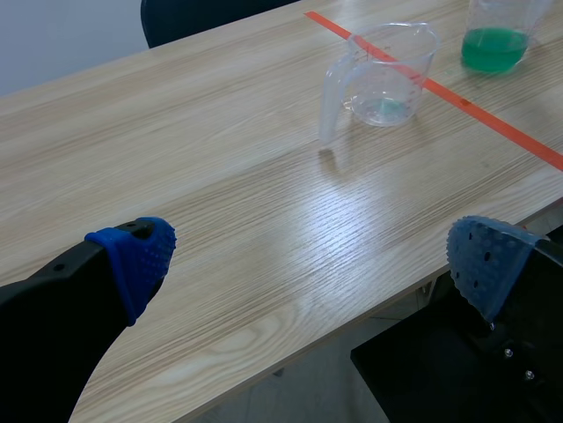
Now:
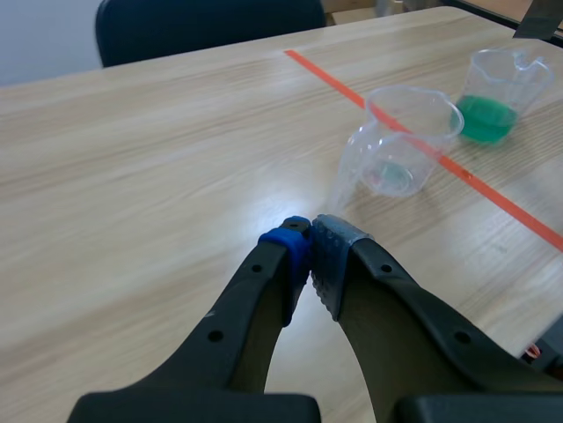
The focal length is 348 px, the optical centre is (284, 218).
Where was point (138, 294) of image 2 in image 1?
[164, 207]
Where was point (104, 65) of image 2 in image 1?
[150, 47]
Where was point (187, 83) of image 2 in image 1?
[215, 52]
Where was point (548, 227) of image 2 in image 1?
[541, 143]
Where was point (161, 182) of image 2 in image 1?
[187, 130]
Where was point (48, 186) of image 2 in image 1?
[106, 139]
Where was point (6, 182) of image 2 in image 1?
[78, 139]
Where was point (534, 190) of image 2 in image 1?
[536, 112]
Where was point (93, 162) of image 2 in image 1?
[138, 120]
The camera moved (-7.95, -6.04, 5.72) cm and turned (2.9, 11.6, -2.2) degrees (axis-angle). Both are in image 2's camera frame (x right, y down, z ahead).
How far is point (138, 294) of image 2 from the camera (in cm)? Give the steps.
Same point in image 1: (164, 207)
Lens distortion: small
Corrected for the turn = (164, 207) rotated by (-2.9, -11.6, 2.2) degrees = (78, 218)
Disparity in y = 218 − 294 = -76 px
Pixels from centre = 218 − 218 = 0 px
Depth = (focal length × move down − pixels from centre × move ahead) / disparity = (348 × (-6.04) − 0 × 5.72) / (-76) = (-2101.92 − 0) / (-76) = -2101.92 / (-76) = 27.7 cm
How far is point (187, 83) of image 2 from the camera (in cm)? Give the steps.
Same point in image 1: (215, 52)
Lens distortion: small
Corrected for the turn = (215, 52) rotated by (-2.9, -11.6, 2.2) degrees = (147, 60)
Disparity in x = 147 − 187 = -40 px
Pixels from centre = 147 − 284 = -137 px
Depth = (focal length × move right − pixels from centre × move ahead) / disparity = (348 × (-7.95) − (-137) × 5.72) / (-40) = (-2766.6 − (-783.64)) / (-40) = -1982.96 / (-40) = 49.6 cm
